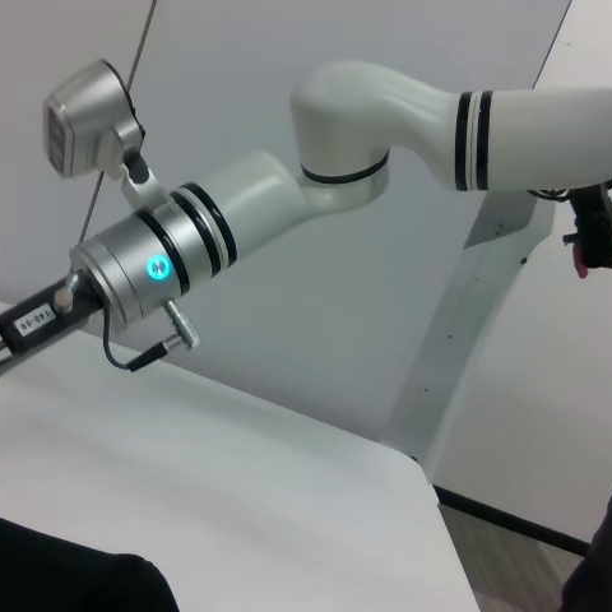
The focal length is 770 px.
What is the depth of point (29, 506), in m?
0.478
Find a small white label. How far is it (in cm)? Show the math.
Position in the image: (40, 315)
Opposite edges: (18, 329), (52, 310)
Size in the image = √((52 − 18)² + (329 − 310)²) = 39 px
Physical size ≈ 2.3 cm
Distance = focal length × physical size / size in the image = 770 × 2.3 / 39 = 45.4 cm
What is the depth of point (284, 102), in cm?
78.5
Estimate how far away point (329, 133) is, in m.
0.498
